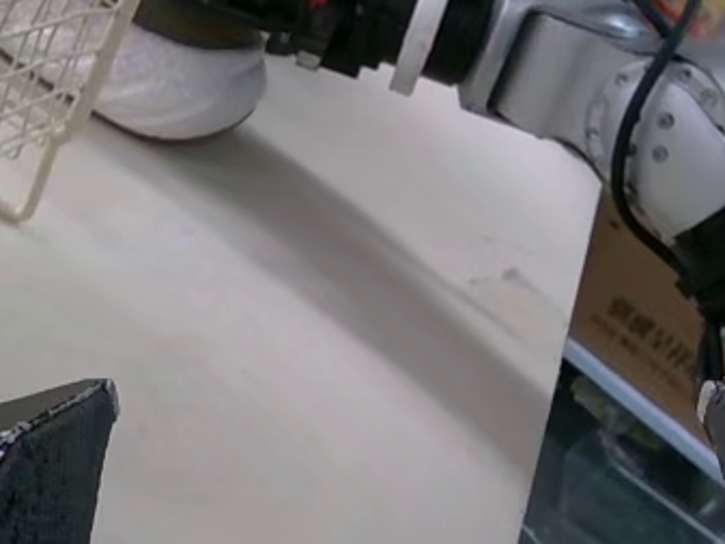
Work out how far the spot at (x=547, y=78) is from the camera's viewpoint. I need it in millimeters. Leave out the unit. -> 340
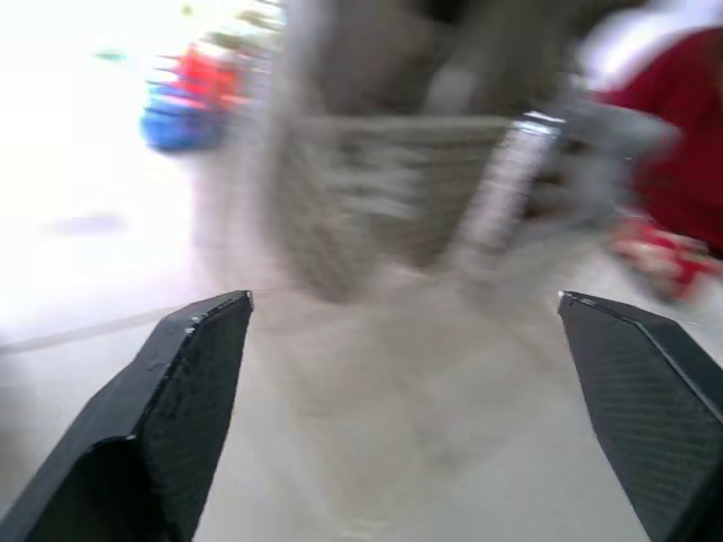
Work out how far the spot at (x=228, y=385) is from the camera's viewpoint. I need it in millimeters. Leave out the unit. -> 84
